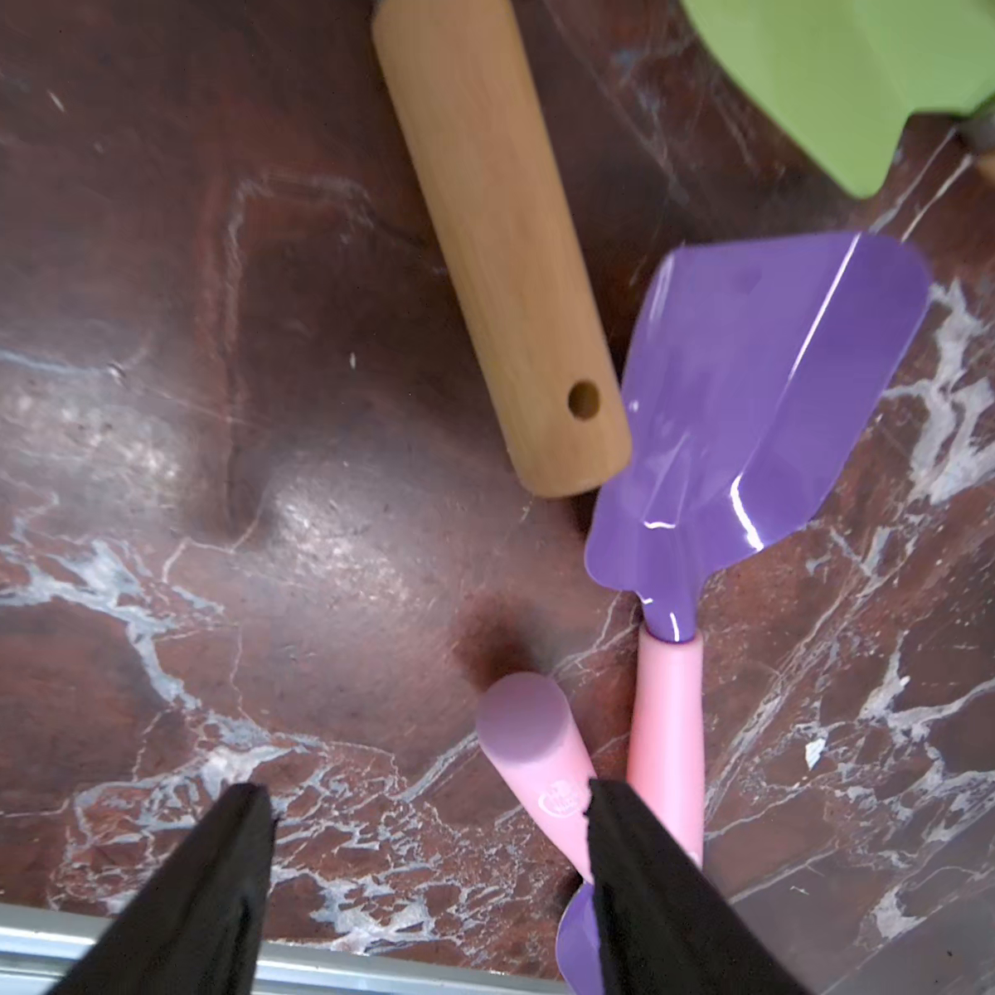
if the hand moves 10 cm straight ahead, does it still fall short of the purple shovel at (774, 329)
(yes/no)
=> no
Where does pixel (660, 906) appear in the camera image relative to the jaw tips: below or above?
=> below
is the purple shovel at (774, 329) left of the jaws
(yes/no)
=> no
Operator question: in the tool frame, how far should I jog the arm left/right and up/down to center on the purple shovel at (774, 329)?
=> 7.4 cm to the right; 6.4 cm up
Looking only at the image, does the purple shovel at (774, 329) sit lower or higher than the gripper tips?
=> higher
